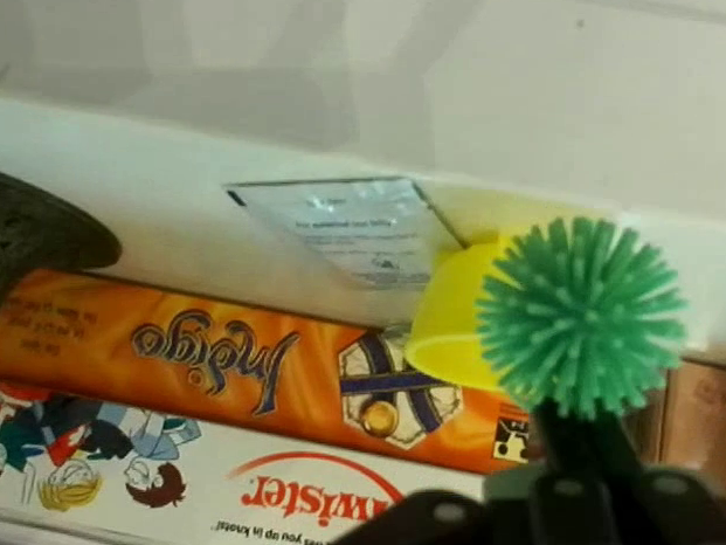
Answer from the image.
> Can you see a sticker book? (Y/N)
N
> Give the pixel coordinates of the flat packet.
[358, 230]
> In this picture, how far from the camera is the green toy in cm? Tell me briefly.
The green toy is at a depth of 14.8 cm.
